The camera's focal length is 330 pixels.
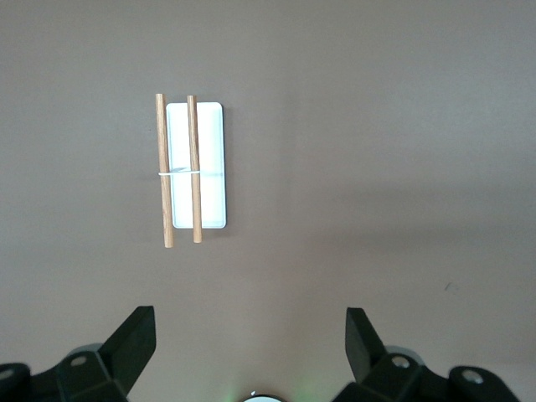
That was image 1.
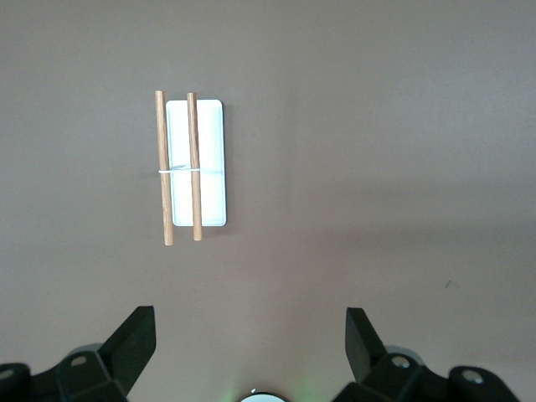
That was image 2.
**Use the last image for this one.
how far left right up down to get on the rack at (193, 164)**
Translate 123mm to the left and 96mm up.

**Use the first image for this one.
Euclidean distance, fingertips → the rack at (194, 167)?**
435mm away.

